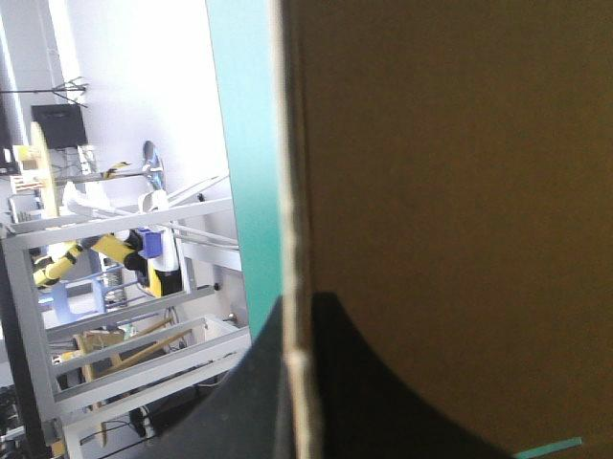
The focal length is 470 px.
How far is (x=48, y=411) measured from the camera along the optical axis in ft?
5.19

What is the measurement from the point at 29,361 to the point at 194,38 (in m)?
2.05

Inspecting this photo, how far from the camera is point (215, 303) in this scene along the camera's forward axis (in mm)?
3190

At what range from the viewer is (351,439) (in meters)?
0.06

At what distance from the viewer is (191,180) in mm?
3318

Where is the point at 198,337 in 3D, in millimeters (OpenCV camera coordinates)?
(-687, 871, 3146)

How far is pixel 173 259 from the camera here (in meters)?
2.42

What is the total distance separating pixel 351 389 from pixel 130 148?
4.52 metres

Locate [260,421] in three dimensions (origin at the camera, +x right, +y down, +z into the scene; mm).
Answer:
(-6, 30, 67)

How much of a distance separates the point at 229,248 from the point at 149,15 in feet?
6.21

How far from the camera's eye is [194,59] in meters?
2.94

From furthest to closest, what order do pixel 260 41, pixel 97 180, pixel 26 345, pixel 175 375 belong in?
pixel 97 180
pixel 175 375
pixel 26 345
pixel 260 41

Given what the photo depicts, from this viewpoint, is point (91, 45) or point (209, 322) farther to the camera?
point (91, 45)

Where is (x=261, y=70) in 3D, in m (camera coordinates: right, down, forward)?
(-0.038, -0.128, 0.448)

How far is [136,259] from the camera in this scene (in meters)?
3.37

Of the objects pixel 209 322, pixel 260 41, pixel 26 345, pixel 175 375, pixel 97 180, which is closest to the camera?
pixel 260 41

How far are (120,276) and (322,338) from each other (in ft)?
15.99

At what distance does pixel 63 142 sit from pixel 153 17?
2343mm

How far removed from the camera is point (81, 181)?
402.9 centimetres

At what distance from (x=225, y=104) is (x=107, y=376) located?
1.57 m

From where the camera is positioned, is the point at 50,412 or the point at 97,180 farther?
the point at 97,180

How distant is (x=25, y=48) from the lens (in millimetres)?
4841

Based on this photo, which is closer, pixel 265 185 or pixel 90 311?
pixel 265 185
